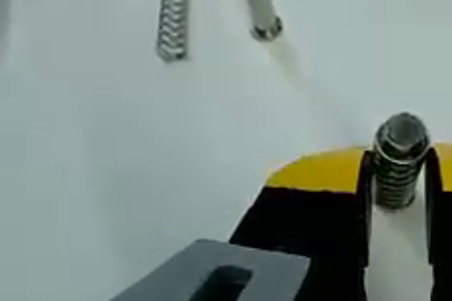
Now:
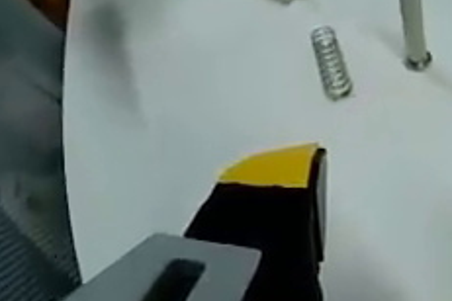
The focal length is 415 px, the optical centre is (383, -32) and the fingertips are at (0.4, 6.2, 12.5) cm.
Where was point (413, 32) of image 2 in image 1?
out of view
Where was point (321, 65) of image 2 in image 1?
[165, 17]
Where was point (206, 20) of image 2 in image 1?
out of view
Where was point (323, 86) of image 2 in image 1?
[157, 43]
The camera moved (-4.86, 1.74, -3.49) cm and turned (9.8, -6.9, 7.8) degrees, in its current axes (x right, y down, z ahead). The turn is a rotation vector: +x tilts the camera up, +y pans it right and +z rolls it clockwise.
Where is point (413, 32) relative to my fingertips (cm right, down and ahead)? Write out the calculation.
Match in image 1: out of view, so can't triangulate
Estimated depth ≈ 22.3 cm
Right of the camera = (x − centre x) × depth ÷ focal length = (413 − 383) × 22.3 ÷ 415 = 1.6 cm
Down from the camera = (y − centre y) × depth ÷ focal length = (32 − (-32)) × 22.3 ÷ 415 = 3.4 cm
Offset = (right, down, depth) − fingertips = (1.6, 3.4, 22.3) − (0.4, 6.2, 12.5) = (1.2, -2.8, 9.8) cm
Would closing now pinch that exact spot? no
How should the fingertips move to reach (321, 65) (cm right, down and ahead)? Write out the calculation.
Match in image 1: (165, 17)
Lens distortion: too large to triangulate
Estimated depth ≈ 23.8 cm
Right of the camera ≈ -3.7 cm
Down from the camera ≈ 5.7 cm
Offset = (right, down, depth) − fingertips = (-3.7, 5.7, 23.8) − (0.4, 6.2, 12.5) = (-4.1, -0.5, 11.3) cm
Would closing now pinch that exact spot? no
